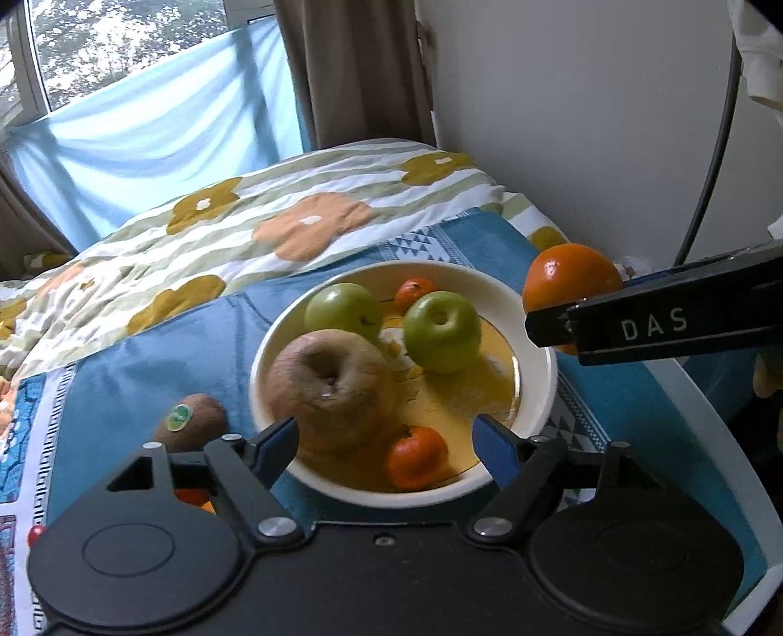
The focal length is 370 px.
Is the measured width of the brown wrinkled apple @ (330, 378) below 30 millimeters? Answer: No.
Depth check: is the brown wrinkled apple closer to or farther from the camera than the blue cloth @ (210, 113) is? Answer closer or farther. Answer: Closer.
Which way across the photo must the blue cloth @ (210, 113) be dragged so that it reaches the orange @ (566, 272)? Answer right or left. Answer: Right.
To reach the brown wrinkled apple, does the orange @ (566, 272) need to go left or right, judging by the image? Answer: Left.
